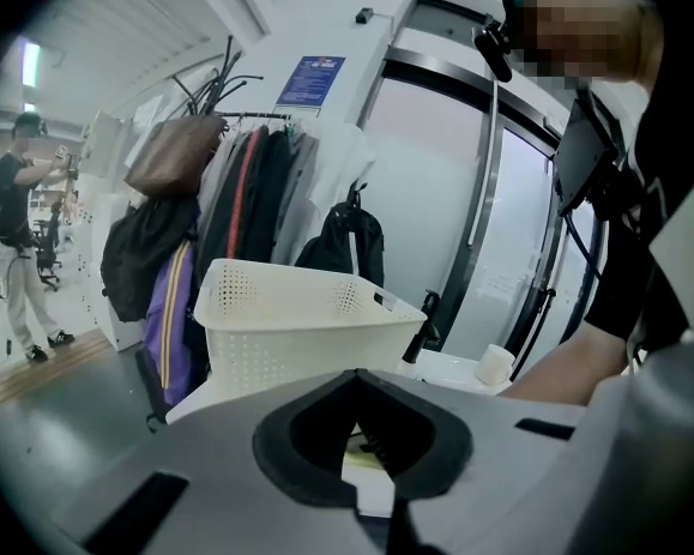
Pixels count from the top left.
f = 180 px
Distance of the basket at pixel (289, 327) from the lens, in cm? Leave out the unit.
16.9

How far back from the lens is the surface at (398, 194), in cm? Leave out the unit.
114.4

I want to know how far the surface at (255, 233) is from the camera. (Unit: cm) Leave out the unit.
60.5

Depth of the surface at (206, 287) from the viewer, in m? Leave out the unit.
0.194

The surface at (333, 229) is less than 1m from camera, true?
yep

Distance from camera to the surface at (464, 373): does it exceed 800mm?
nope

